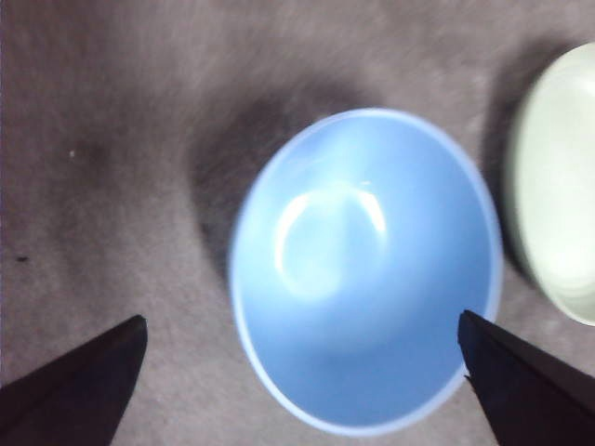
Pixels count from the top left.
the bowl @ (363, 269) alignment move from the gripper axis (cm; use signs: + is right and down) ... (3.2, 3.6)
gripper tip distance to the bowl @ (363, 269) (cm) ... 11.7
